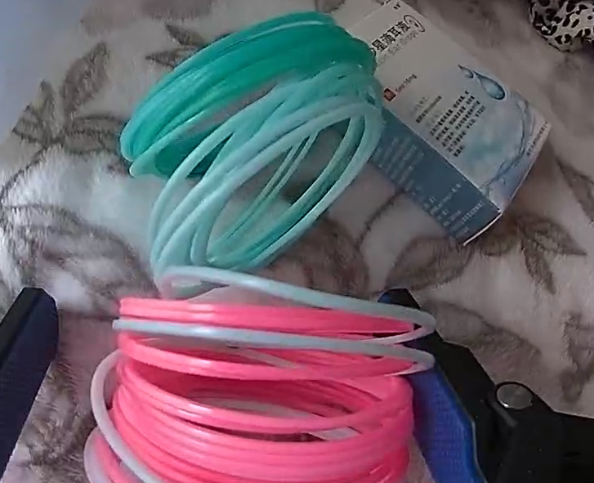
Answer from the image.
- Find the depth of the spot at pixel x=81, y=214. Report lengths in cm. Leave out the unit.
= 12.1
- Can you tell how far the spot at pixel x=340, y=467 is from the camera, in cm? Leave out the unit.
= 8.3
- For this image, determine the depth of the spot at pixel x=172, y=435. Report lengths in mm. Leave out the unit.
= 82
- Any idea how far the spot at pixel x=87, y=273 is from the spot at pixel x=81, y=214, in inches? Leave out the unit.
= 0.6
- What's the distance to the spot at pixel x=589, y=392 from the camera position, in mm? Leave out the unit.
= 136
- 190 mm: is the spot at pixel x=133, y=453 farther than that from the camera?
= no
